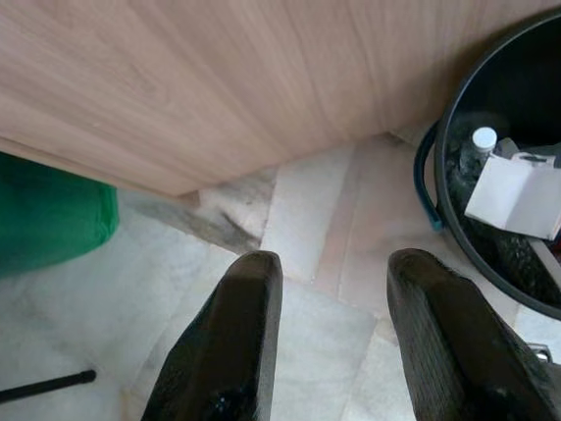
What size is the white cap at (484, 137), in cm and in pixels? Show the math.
Real size ≈ 3.2 cm
Edge pixels: (484, 127), (484, 152)
Size in pixels = 152 − 127 = 25 px
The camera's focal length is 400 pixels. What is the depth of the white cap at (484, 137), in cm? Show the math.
Distance = focal length × real size ÷ size in pixels = 400 × 3.2 ÷ 25 = 51.2 cm
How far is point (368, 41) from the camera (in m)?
0.35
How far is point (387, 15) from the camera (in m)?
0.32
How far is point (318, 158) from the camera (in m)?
0.69
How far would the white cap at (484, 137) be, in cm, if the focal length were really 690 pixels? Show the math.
Distance = focal length × real size ÷ size in pixels = 690 × 3.2 ÷ 25 = 88.3 cm
